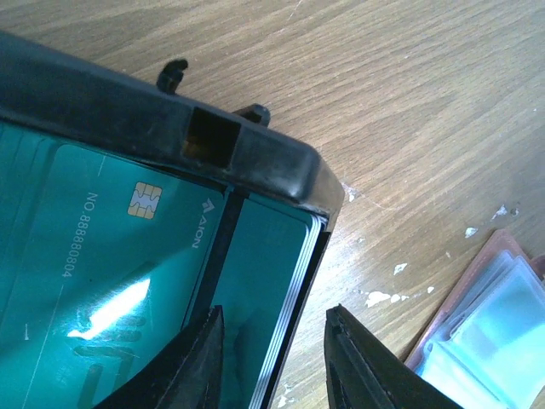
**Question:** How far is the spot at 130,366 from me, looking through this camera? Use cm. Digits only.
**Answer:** 11.6

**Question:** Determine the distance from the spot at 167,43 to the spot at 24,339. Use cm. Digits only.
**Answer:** 10.5

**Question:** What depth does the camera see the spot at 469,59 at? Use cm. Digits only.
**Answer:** 15.9

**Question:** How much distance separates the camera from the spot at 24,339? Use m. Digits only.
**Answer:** 0.102

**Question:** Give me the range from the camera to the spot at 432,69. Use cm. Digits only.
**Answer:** 15.3

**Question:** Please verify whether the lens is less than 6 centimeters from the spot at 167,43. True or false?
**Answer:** false

